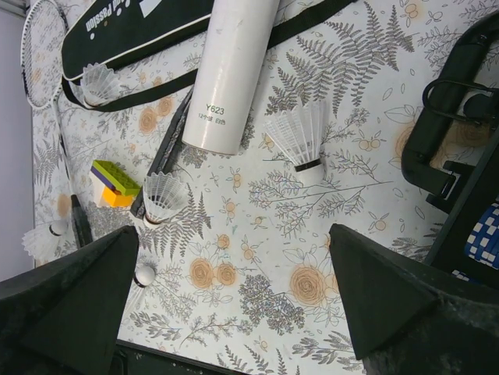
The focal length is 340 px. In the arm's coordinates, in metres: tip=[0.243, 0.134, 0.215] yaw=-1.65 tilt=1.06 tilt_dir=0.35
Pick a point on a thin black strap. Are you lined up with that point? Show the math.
Thin black strap: at (310, 19)
Spot straight below the gripper: (367, 218)
Error right in the picture ≈ -0.050 m
Error up in the picture ≈ 0.205 m
Picture right, in the arm's axes = (cos(yaw), sin(yaw)) = (cos(-1.65), sin(-1.65)) = (-0.079, -0.997)
Picture up, in the arm's axes = (-sin(yaw), cos(yaw)) = (0.997, -0.079)
Move = error right × picture right + error up × picture up = -0.050 × (-0.079, -0.997) + 0.205 × (0.997, -0.079) = (0.208, 0.034) m
Goal = tip + move = (0.243, 0.134) + (0.208, 0.034) = (0.451, 0.168) m
Length of the move = √(0.208² + 0.034²) = 0.211 m
Lined up (within 0.02 m)? 0.211 ≥ 0.02, so no
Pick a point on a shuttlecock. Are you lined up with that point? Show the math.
Shuttlecock: at (164, 189)
Spot straight below the gripper: (367, 218)
Error right in the picture ≈ -0.245 m
Error up in the picture ≈ 0.034 m
Picture right, in the arm's axes = (cos(yaw), sin(yaw)) = (cos(-1.65), sin(-1.65)) = (-0.079, -0.997)
Picture up, in the arm's axes = (-sin(yaw), cos(yaw)) = (0.997, -0.079)
Move = error right × picture right + error up × picture up = -0.245 × (-0.079, -0.997) + 0.034 × (0.997, -0.079) = (0.053, 0.242) m
Goal = tip + move = (0.243, 0.134) + (0.053, 0.242) = (0.296, 0.376) m
Length of the move = √(0.053² + 0.242²) = 0.248 m
Lined up (within 0.02 m)? 0.248 ≥ 0.02, so no
